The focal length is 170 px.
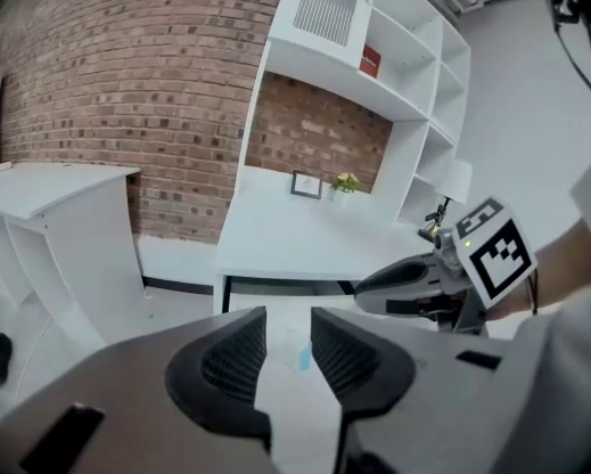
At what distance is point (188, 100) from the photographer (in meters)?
0.548

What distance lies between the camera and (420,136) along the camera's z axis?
600mm

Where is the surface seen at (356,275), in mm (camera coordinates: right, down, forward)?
(114, 72, 310)

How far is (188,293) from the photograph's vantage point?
0.994m

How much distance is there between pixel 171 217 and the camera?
794mm

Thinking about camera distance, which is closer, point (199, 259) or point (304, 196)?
point (304, 196)

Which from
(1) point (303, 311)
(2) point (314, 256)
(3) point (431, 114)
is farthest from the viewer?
(3) point (431, 114)

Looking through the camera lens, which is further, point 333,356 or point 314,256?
point 314,256

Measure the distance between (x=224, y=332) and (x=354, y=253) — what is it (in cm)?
35.4

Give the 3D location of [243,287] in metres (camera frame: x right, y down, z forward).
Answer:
(-0.142, 0.140, 0.453)

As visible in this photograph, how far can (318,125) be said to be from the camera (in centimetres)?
74.6

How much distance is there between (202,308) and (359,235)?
0.990 metres

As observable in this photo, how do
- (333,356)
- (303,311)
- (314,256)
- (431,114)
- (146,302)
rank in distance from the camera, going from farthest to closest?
(146,302) > (431,114) > (303,311) > (314,256) > (333,356)

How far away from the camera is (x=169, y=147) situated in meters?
0.626

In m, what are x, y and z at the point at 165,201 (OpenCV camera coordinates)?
(-0.671, -0.176, 0.745)

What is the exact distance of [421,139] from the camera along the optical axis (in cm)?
59.6

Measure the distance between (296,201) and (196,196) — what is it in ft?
1.704

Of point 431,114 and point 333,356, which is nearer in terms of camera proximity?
point 333,356

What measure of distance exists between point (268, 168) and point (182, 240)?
2.083 ft

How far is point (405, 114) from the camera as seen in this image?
0.596 m

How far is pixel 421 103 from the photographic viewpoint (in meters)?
0.546

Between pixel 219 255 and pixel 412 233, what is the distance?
83.0 cm
